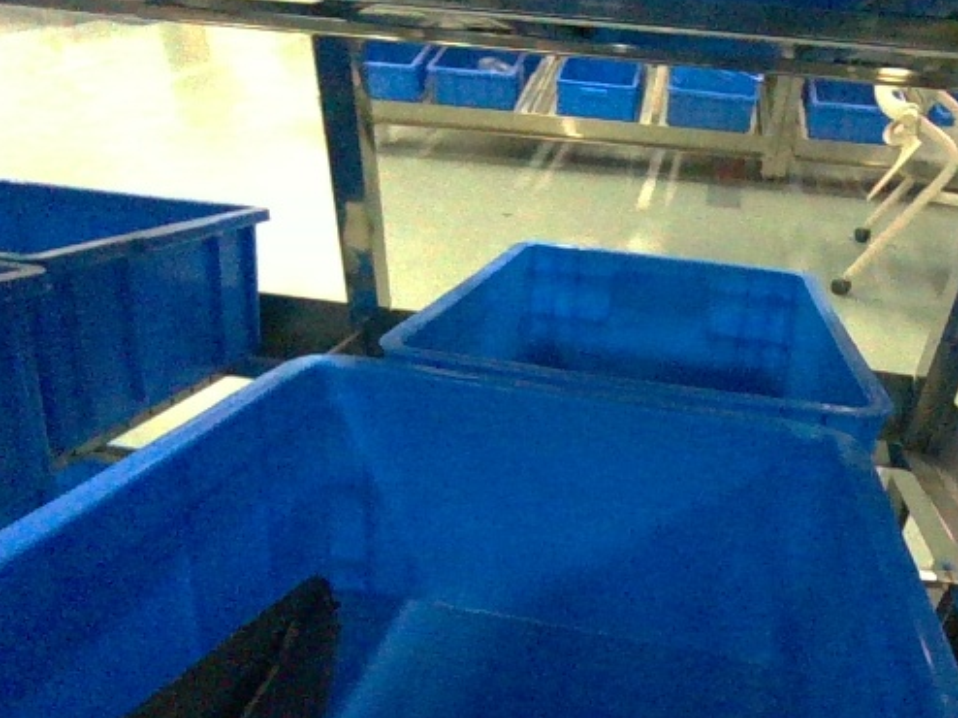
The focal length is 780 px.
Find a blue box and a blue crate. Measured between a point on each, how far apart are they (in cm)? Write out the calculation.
Blue box: at (679, 332), depth ≈ 87.0 cm
Blue crate: at (148, 309), depth ≈ 73.6 cm
Difference in the image plane ≈ 52.3 cm
Depth difference = 87.0 - 73.6 = 13.4 cm
Straight-line distance = sqrt(difference in the image plane^2 + depth difference^2) = sqrt(52.3^2 + 13.4^2) = 54.0 cm
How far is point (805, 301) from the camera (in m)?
0.78
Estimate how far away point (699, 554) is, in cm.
46.3
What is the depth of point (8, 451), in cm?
57.0
